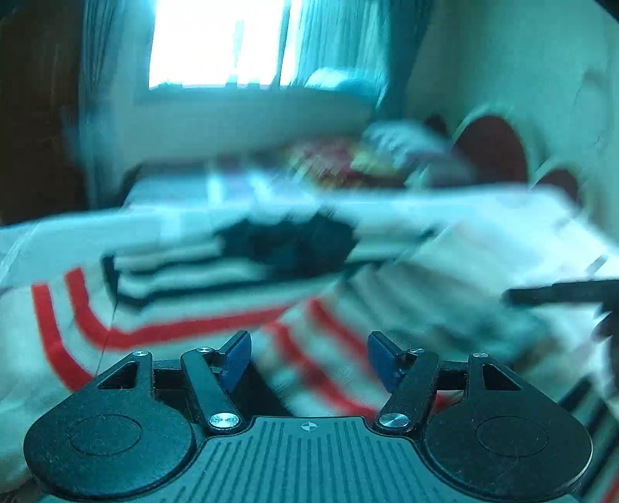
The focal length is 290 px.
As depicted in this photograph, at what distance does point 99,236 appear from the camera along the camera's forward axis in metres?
0.24

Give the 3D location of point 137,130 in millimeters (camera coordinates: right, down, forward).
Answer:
(-967, -765, 1301)

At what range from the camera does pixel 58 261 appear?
200mm

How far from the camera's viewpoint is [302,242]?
0.28m

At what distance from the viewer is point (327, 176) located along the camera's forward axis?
122.3 centimetres

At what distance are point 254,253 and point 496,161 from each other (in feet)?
5.84

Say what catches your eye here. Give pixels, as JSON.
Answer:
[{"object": "striped sweater", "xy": [186, 310]}]

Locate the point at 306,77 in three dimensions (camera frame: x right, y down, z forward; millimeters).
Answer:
(-12, -1286, 1677)

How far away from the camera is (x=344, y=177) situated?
4.105 ft

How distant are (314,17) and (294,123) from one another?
0.82m

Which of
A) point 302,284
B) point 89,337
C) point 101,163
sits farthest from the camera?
point 101,163

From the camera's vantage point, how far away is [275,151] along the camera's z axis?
5.330ft

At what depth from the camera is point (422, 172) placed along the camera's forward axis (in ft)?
4.56

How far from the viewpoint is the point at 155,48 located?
45.30 inches

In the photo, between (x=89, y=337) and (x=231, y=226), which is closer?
(x=89, y=337)

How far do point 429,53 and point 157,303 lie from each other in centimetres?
236.6

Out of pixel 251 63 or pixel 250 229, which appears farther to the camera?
pixel 251 63

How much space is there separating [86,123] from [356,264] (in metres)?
1.60
